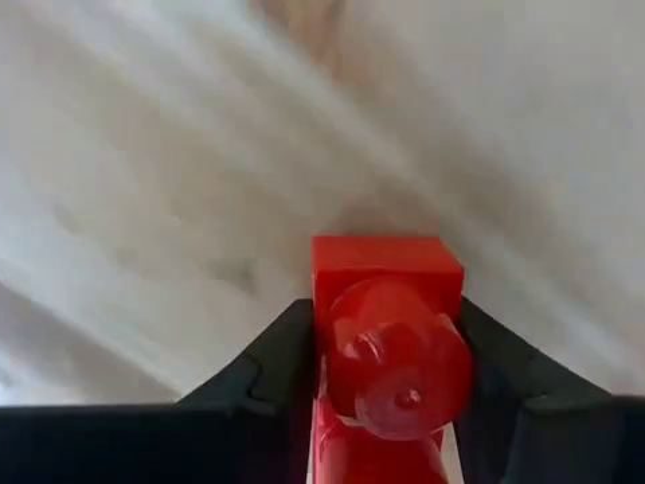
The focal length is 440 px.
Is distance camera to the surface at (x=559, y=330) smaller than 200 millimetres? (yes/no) yes
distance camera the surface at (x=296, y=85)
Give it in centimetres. 10.1 centimetres
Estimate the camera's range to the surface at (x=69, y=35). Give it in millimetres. 97 millimetres
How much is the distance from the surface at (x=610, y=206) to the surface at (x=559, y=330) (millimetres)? 37 millimetres
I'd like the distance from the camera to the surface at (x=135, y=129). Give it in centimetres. 10.3 centimetres
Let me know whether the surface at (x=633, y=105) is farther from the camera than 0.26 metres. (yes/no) no
